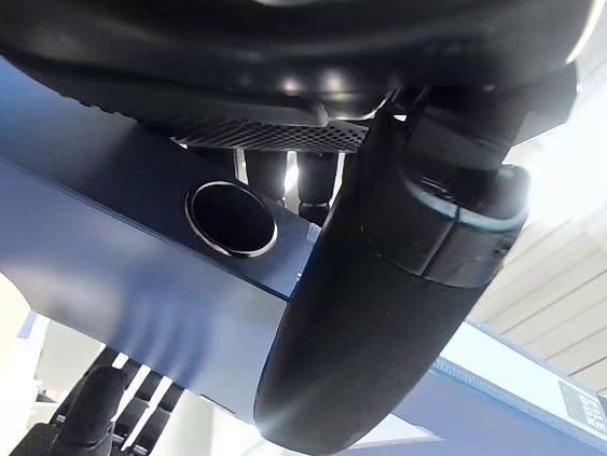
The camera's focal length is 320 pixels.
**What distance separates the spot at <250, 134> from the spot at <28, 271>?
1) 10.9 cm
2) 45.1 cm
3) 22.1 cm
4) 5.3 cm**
1)

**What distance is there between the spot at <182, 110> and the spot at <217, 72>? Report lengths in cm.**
1.1 cm

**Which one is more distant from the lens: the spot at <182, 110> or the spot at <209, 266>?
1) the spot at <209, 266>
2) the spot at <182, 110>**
1)

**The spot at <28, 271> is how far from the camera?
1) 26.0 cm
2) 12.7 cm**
2)

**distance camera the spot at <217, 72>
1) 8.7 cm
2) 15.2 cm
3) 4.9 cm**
3)

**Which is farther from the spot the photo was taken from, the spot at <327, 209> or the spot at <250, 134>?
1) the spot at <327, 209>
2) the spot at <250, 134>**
1)

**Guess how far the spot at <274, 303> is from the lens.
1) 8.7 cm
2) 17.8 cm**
1)

